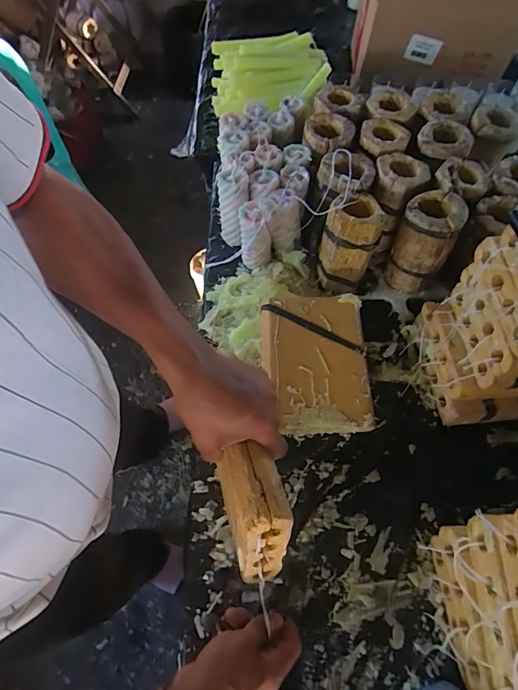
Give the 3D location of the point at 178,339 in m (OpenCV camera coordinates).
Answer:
(-0.076, -0.005, 0.367)

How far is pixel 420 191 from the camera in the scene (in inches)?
25.87

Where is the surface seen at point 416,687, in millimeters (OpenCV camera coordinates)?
(189, 411, 467)

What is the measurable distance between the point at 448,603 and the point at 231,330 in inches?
19.33

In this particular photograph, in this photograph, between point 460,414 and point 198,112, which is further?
point 198,112

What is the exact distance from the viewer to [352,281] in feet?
2.323

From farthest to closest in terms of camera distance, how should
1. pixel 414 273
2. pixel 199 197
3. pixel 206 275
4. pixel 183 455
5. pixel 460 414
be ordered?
pixel 199 197 → pixel 183 455 → pixel 206 275 → pixel 414 273 → pixel 460 414

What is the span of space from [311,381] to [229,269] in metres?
0.299

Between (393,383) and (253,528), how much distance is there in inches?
15.96

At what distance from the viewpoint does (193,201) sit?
2051mm

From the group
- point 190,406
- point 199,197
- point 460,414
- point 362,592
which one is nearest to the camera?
point 190,406

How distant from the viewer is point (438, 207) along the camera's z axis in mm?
645

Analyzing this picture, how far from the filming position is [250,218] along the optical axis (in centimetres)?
64.4

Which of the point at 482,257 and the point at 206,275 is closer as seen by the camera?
the point at 482,257

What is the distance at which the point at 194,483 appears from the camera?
0.559m

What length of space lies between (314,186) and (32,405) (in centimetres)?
60.0

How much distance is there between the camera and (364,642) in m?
0.484

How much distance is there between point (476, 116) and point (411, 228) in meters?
0.319

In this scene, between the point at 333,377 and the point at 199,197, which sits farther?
the point at 199,197

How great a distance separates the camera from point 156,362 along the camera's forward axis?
1.192ft

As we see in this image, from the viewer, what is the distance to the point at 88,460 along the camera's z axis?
306 millimetres

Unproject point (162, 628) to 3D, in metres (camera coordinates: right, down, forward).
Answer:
(-0.277, 0.810, 1.114)

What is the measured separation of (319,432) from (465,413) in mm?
219
